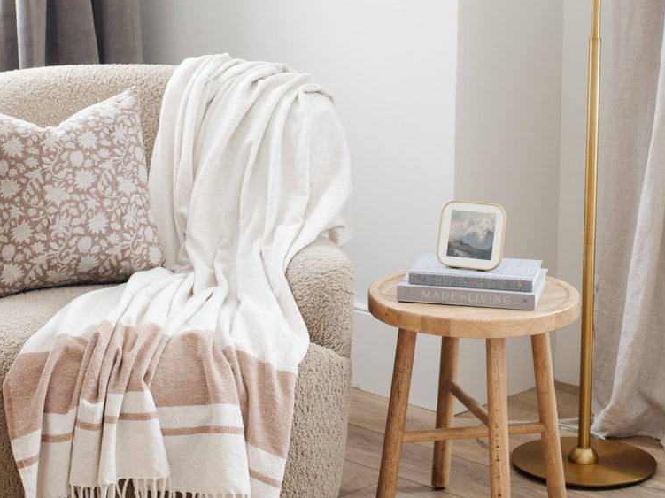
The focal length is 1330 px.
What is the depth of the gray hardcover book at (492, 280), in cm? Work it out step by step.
Opposite edges: (410, 269), (541, 276)
Actual size ≈ 24.4 cm
Size in pixels = √((541 - 410)² + (276 - 269)²) = 131 px
Distance from the camera = focal length · actual size / size in pixels = 1330 · 24.4 / 131 = 247.7 cm
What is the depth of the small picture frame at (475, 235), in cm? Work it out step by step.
Opposite edges: (472, 202), (472, 270)
Actual size ≈ 13.0 cm
Size in pixels = 270 - 202 = 68 px
Distance from the camera = focal length · actual size / size in pixels = 1330 · 13.0 / 68 = 254.3 cm
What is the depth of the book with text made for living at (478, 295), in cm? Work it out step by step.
Opposite edges: (396, 296), (541, 294)
Actual size ≈ 26.8 cm
Size in pixels = √((541 - 396)² + (296 - 294)²) = 145 px
Distance from the camera = focal length · actual size / size in pixels = 1330 · 26.8 / 145 = 245.8 cm
